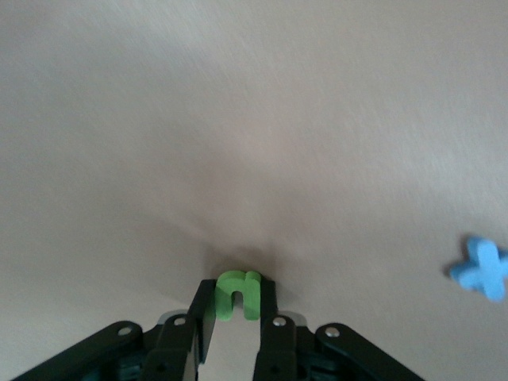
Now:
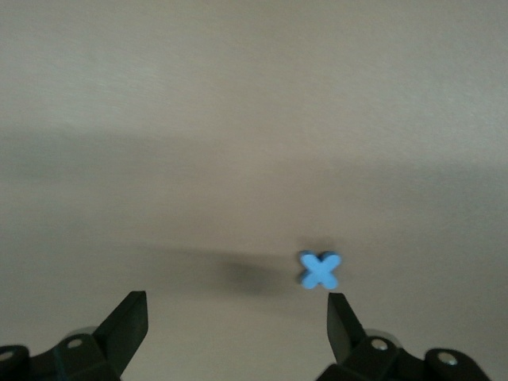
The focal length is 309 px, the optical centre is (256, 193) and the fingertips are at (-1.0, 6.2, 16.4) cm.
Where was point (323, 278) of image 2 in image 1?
[489, 284]
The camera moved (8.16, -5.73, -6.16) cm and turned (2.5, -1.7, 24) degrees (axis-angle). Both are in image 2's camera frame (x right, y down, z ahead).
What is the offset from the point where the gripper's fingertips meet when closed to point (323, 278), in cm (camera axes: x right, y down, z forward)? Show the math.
Same point in image 1: (489, 284)
Lens distortion: small
With the camera's turn undone = (489, 284) rotated by (-2.5, 1.7, -24) degrees = (526, 192)
Parallax in x = 526 - 323 = 203 px
Pixels from centre = 526 - 256 = 270 px
Depth = (focal length × move right - pixels from centre × move ahead) / parallax = (309 × 8.16 - 270 × (-6.16)) / 203 = (2521.44 - (-1663.2)) / 203 = 4184.64 / 203 = 20.6 cm
Right of the camera = (x - centre x) × depth / focal length = (323 - 256) × 20.6 / 309 = 4.5 cm
Down from the camera = (y - centre y) × depth / focal length = (278 - 193) × 20.6 / 309 = 5.7 cm
Offset = (right, down, depth) - fingertips = (4.5, 5.7, 20.6) - (-1.0, 6.2, 16.4) = (5.5, -0.5, 4.2) cm
Would closing now pinch that exact spot? no
